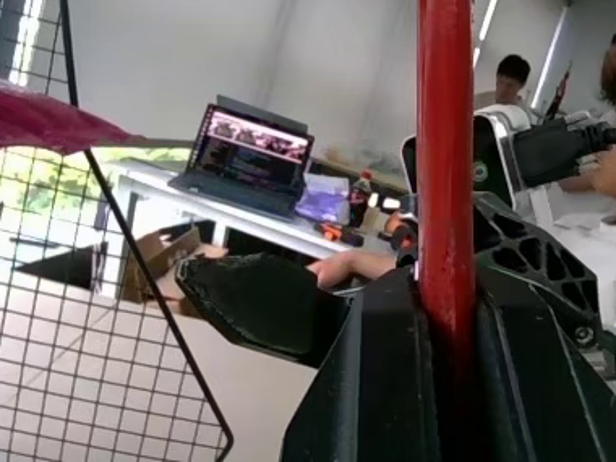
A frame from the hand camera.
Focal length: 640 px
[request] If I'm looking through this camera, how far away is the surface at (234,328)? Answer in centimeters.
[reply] 17.8 cm
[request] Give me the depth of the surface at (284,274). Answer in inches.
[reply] 7.7 in
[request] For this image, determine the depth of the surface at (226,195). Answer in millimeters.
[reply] 1519 mm
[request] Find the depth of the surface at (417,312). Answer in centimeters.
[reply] 7.7 cm
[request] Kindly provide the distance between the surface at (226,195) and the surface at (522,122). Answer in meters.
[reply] 1.323 m
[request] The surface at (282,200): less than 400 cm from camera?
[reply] yes
